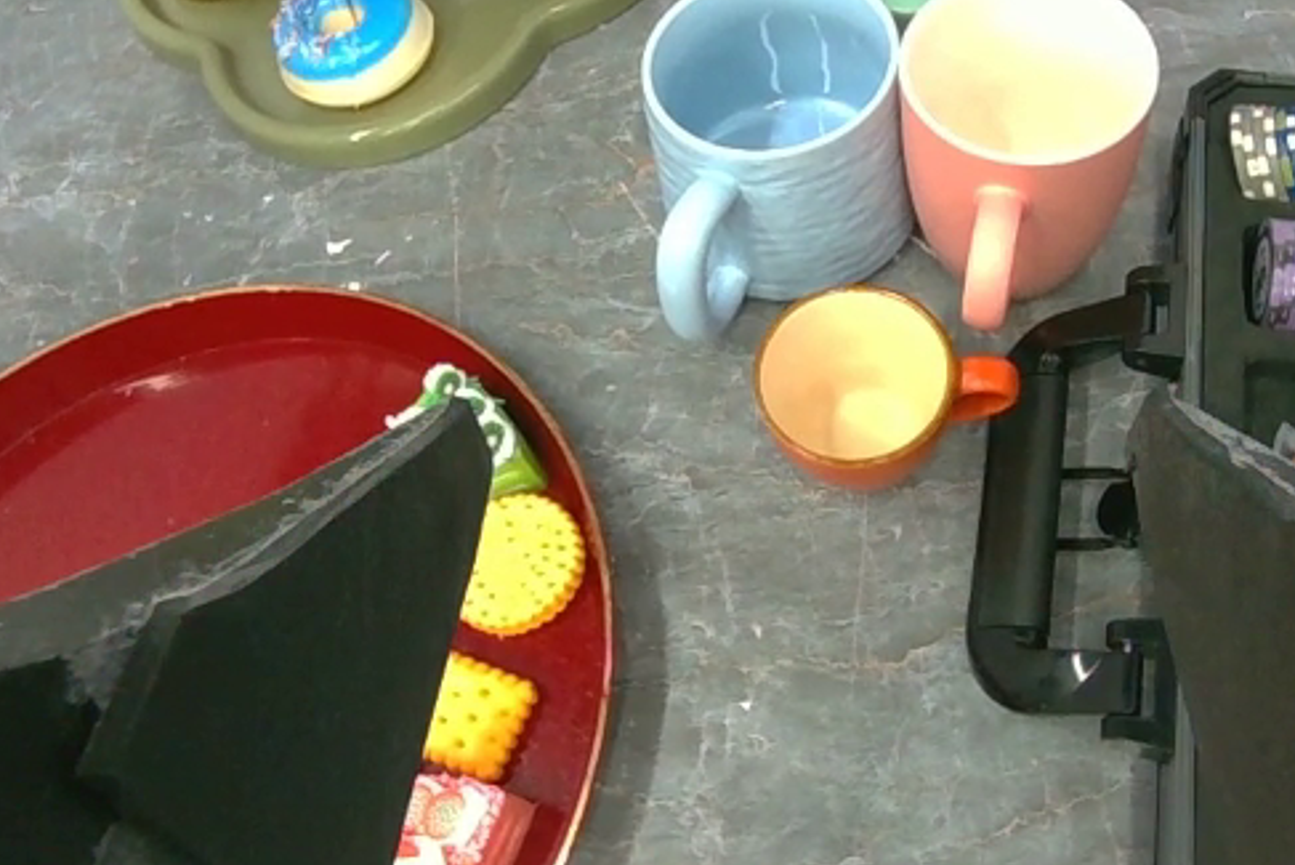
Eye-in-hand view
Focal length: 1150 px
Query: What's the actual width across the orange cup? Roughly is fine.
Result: About 66 mm
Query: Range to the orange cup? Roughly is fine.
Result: About 369 mm
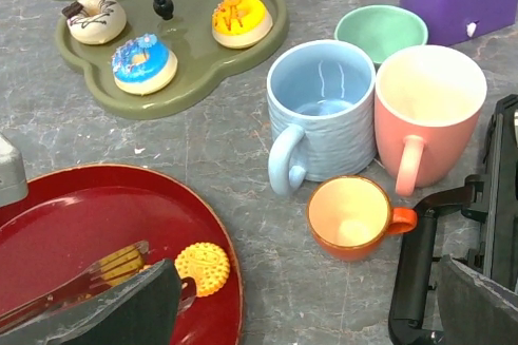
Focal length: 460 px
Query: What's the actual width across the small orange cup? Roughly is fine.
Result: About 65 mm
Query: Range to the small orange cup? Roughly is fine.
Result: About 350 mm
